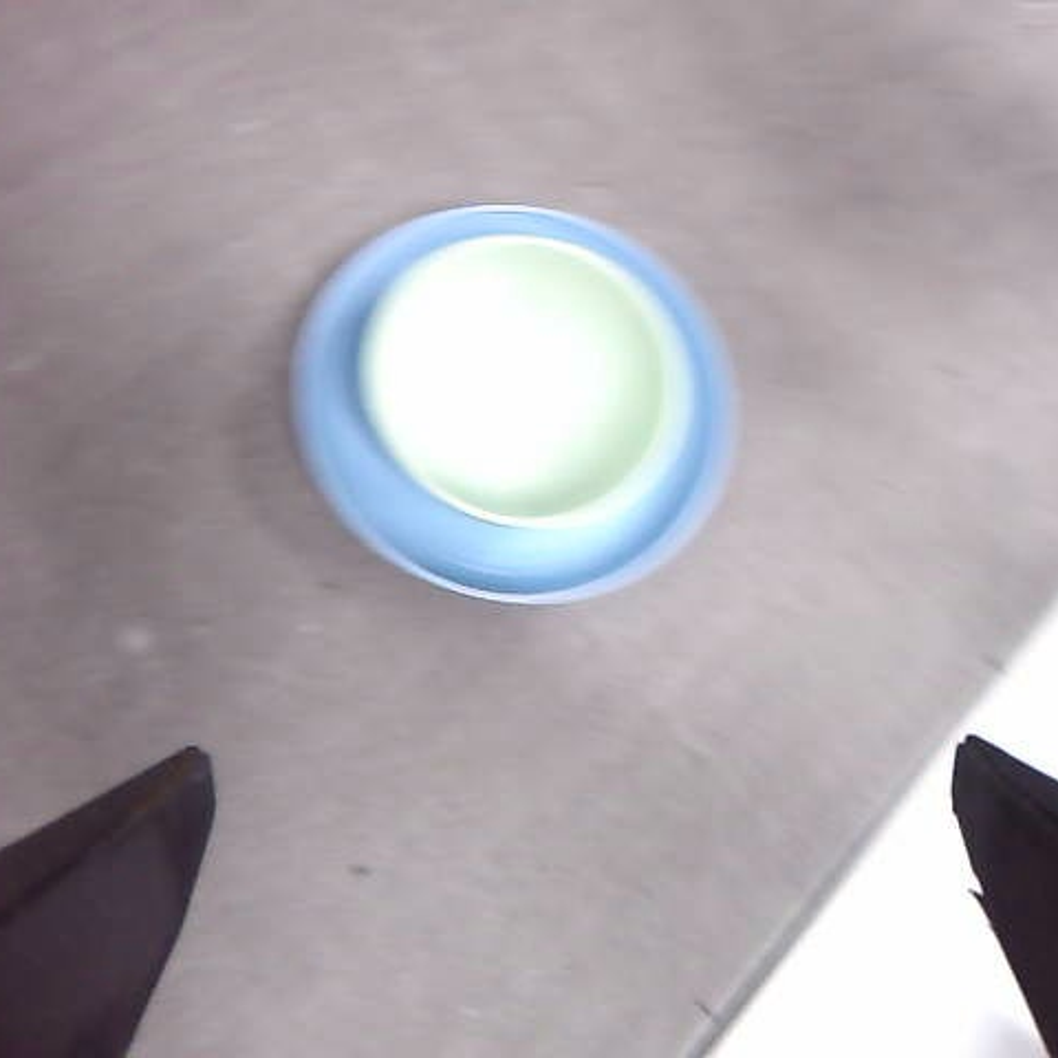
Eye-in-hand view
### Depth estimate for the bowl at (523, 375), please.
Approx. 498 mm.

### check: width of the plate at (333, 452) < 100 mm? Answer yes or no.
No.

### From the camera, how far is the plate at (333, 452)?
Approx. 454 mm.

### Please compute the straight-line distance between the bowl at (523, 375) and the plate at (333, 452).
Approx. 103 mm.

